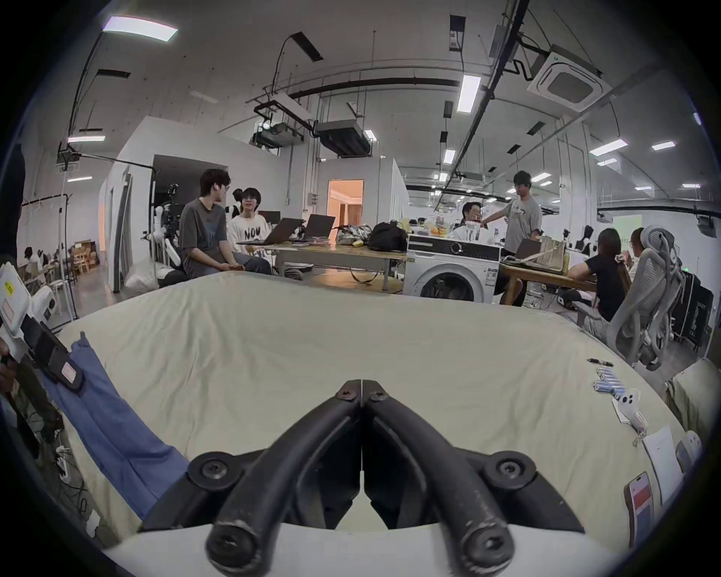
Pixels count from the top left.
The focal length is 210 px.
Q1. What is the range offset of the spot at pixel (459, 154) behind the spot at pixel (529, 192)? Give it in meters.
A1. 4.10m.

Q2. Which of the spot at pixel (441, 171) or the spot at pixel (327, 379) is the shorter distance from the camera?
A2. The spot at pixel (327, 379).

Q3. What's the straight distance from the spot at pixel (529, 192) over to the spot at pixel (543, 289)? Give it in meters.
A3. 3.31m.

Q4. i need the depth for the spot at pixel (444, 171)
Give it in meters.
A4. 6.92m.

